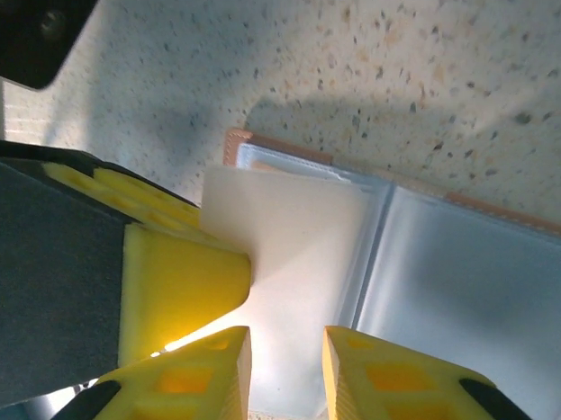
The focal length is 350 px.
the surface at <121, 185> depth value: 11.8 cm
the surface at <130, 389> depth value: 6.1 cm
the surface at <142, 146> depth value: 22.7 cm
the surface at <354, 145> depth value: 13.0 cm
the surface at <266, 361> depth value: 13.2 cm
